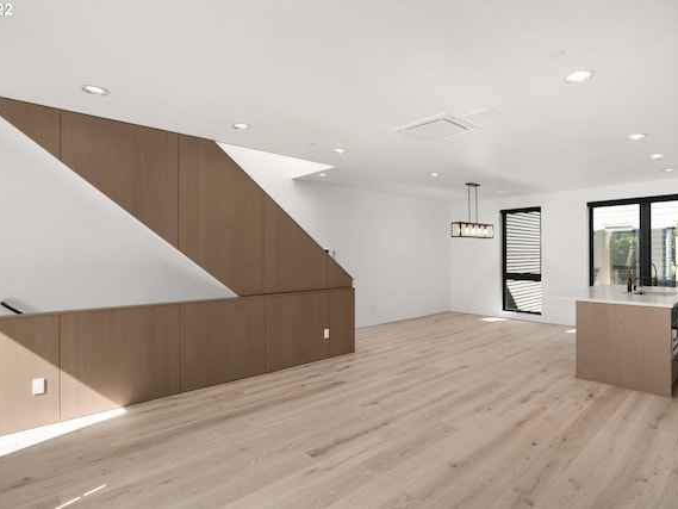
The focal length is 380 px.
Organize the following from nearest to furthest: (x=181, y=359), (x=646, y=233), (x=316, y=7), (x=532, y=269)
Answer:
(x=316, y=7) < (x=181, y=359) < (x=646, y=233) < (x=532, y=269)

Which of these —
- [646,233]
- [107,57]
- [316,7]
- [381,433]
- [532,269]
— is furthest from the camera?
[532,269]

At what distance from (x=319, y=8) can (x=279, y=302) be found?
340 cm

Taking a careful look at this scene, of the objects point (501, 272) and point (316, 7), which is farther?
point (501, 272)

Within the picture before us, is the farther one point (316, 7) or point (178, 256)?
point (178, 256)

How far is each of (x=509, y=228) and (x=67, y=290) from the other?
817cm

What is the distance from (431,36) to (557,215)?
666cm

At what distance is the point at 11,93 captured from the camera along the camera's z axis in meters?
2.93

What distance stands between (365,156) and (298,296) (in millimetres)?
2016

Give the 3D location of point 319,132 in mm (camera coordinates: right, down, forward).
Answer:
(-201, -1271, 3944)

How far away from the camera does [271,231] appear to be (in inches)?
186

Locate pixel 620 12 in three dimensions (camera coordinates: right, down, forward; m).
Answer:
(1.48, -1.27, 1.98)

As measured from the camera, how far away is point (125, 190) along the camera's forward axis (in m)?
3.60

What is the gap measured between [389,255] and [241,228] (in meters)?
4.12

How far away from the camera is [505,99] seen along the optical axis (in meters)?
3.10

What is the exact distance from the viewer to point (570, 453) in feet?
8.81

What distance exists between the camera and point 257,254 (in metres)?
4.59

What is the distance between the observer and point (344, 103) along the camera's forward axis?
3172 millimetres

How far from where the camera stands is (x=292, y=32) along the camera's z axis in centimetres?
217

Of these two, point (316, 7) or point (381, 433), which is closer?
point (316, 7)

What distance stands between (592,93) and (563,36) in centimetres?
106

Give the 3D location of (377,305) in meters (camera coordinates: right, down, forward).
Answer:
(0.77, 1.04, 7.61)

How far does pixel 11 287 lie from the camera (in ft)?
12.8
